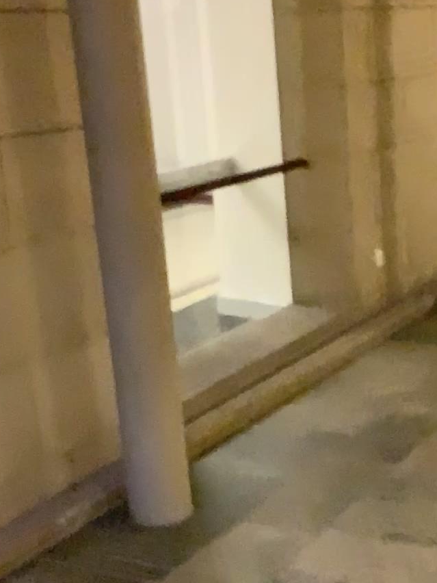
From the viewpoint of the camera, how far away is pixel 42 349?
4007 millimetres

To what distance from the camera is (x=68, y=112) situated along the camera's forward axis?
162 inches

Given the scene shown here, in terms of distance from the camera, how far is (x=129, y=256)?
138 inches

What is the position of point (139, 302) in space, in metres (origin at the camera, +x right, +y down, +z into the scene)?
(-0.25, 0.04, 3.53)

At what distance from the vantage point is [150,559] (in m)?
3.46

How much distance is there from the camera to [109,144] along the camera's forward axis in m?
3.45

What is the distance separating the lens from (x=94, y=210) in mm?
3550

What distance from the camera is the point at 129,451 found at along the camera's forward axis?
11.9 ft

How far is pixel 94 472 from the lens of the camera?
162 inches

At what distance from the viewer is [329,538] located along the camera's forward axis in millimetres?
3489
